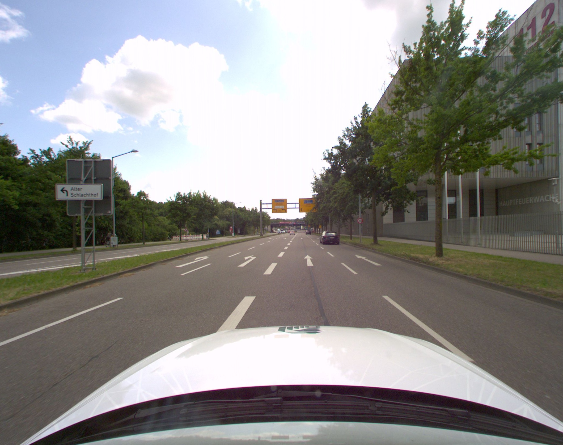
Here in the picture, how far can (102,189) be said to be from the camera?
30.2ft

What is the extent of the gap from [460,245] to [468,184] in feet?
62.0

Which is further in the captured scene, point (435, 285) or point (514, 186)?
point (514, 186)

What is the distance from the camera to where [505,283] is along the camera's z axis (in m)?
6.05

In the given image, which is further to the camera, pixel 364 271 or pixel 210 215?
pixel 210 215

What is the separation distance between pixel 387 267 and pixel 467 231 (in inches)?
556

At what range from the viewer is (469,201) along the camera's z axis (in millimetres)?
38594

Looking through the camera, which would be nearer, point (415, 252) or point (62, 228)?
point (415, 252)

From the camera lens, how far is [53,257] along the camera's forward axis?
19259mm

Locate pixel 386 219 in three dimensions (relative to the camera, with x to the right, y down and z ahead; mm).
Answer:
(16649, -462, 39490)

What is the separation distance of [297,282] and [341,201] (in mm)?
26672

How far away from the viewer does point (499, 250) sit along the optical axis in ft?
49.6

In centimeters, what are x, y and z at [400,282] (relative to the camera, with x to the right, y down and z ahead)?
(336, 168, 701)

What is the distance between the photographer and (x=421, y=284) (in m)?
6.69

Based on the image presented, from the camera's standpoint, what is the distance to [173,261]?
41.9 feet

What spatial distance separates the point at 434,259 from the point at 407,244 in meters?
11.9

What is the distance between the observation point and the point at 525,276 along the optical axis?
22.7 feet

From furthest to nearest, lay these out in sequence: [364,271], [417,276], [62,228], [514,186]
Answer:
[514,186] → [62,228] → [364,271] → [417,276]

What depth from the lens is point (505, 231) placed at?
15.6 metres

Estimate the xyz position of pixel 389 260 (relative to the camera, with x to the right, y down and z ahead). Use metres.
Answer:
(5.48, 1.87, 12.59)

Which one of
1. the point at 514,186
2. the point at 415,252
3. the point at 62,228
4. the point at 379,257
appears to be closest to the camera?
the point at 379,257

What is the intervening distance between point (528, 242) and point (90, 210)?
141ft

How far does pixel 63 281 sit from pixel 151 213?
30775 millimetres
